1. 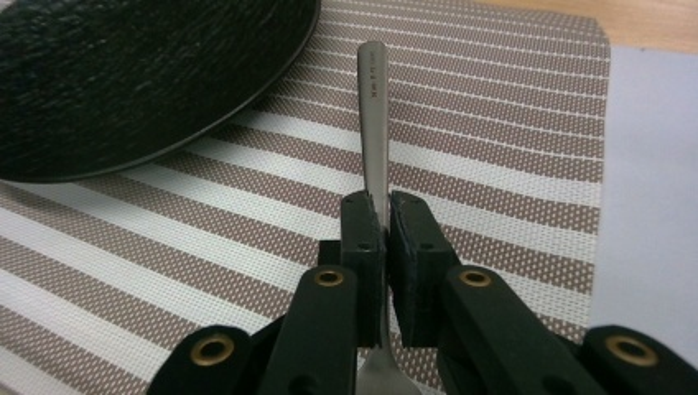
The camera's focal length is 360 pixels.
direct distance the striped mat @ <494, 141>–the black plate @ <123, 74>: 7.8 in
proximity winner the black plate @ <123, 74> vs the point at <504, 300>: the point at <504, 300>
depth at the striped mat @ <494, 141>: 6.2 in
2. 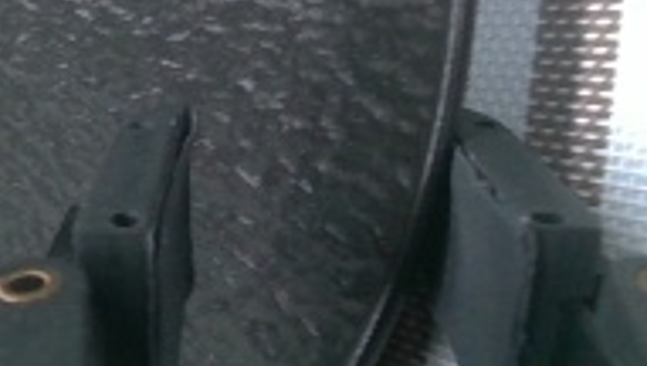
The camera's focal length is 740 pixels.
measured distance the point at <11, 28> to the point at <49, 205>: 2.1 in
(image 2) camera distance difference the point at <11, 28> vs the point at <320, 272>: 3.2 in
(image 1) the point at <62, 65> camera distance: 8.1 in
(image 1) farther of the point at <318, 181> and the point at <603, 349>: the point at <318, 181>
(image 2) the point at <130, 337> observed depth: 2.9 in
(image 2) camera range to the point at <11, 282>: 2.7 in
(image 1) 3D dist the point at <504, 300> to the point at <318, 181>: 4.1 in
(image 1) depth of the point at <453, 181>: 5.8 in
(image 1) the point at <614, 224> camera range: 5.2 in
